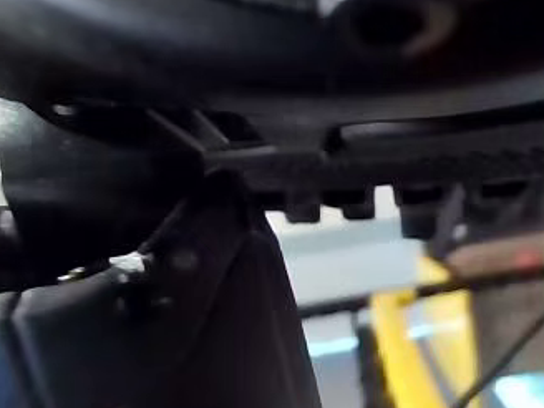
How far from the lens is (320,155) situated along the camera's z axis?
78 mm

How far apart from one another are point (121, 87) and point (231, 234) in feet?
0.073

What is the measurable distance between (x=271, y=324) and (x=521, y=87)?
4.5 centimetres

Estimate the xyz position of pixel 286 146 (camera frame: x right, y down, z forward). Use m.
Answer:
(0.002, -0.008, 0.075)

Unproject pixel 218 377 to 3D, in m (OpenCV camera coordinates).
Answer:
(-0.007, 0.021, 0.061)

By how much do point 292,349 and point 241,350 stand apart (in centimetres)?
1.2

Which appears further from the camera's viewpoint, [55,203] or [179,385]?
[55,203]

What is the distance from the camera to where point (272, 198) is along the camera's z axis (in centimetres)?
9.3

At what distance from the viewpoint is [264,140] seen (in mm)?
74

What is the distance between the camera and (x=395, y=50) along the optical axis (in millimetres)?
59

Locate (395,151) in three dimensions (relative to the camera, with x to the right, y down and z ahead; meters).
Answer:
(0.019, -0.008, 0.076)

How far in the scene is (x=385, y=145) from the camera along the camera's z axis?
0.074m

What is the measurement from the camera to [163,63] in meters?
0.060

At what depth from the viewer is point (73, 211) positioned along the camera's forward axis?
0.078m

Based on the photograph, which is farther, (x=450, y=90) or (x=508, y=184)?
(x=508, y=184)

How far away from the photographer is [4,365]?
0.172 feet

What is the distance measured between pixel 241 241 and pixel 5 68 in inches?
1.38

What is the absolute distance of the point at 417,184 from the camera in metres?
0.086

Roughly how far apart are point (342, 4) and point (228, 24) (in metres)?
0.013
